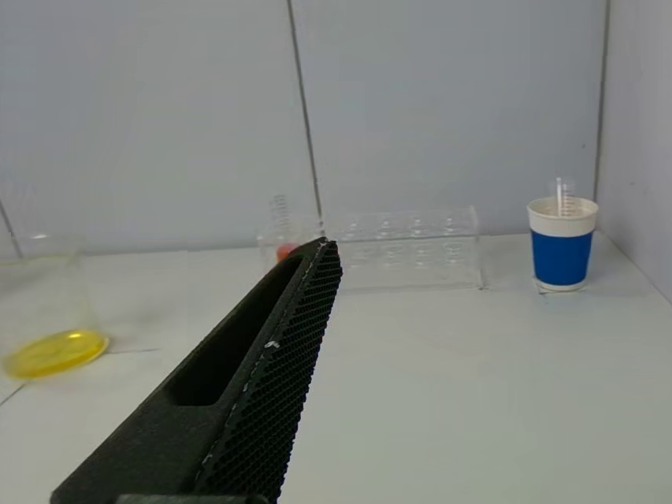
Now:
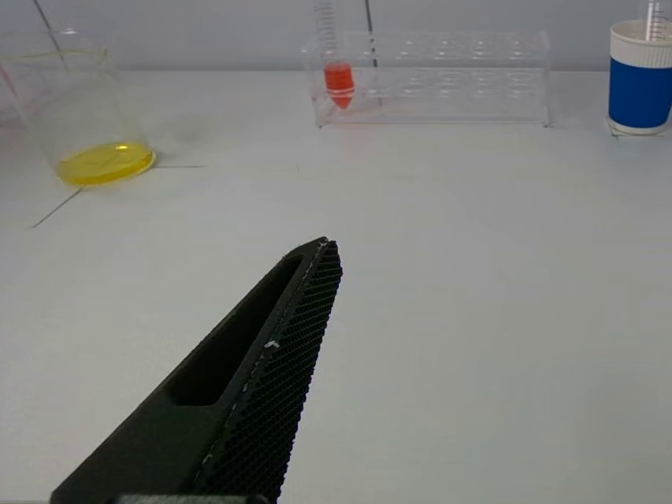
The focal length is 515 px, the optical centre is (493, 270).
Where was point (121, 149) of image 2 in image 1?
[73, 337]
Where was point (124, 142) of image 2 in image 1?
[76, 330]
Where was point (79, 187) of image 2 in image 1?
[26, 380]
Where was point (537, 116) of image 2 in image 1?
[473, 280]
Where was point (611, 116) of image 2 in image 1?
[537, 276]
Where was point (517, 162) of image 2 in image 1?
[457, 324]
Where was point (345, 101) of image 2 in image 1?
hidden
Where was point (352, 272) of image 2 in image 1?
[305, 444]
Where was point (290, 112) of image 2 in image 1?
[243, 290]
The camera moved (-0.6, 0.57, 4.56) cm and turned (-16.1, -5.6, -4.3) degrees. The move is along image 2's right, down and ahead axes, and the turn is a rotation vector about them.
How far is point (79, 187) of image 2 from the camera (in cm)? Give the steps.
Match in image 1: (26, 380)
Lens distortion: small
Corrected for the turn = (26, 380) rotated by (16.1, 5.6, 4.3) degrees = (113, 200)
Parallax in x = 113 - 79 = 34 px
Pixels from centre = 113 - 493 = -380 px
Depth = (focal length × move right - pixels from centre × move ahead) / parallax = (515 × (-0.6) - (-380) × 4.56) / 34 = (-309 - (-1732.8)) / 34 = 1423.8 / 34 = 41.9 cm
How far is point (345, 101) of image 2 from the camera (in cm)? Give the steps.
Match in image 1: hidden, so can't triangulate
Depth by eye ≈ 52.1 cm
